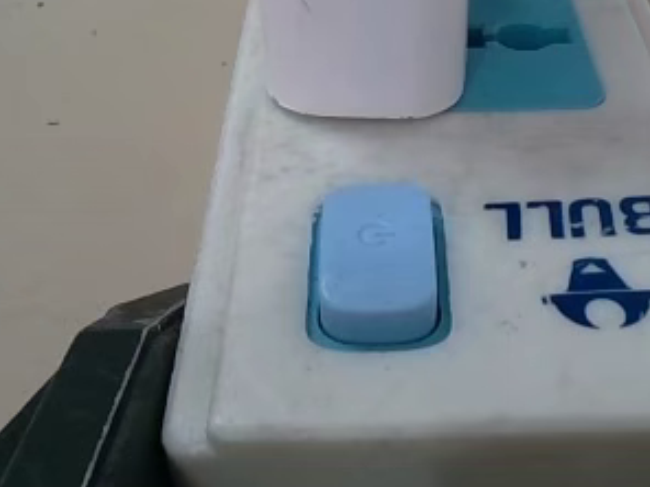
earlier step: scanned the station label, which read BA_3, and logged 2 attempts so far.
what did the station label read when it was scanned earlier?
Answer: the station label read BA_3.
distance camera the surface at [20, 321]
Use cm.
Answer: 13.3
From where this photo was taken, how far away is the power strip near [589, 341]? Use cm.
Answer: 7.2
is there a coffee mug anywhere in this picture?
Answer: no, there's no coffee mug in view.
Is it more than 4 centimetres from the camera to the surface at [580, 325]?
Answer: yes
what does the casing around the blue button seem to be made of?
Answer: white plastic
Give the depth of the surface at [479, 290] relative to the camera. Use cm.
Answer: 7.7
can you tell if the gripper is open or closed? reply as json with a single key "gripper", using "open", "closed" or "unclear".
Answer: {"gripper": "unclear"}
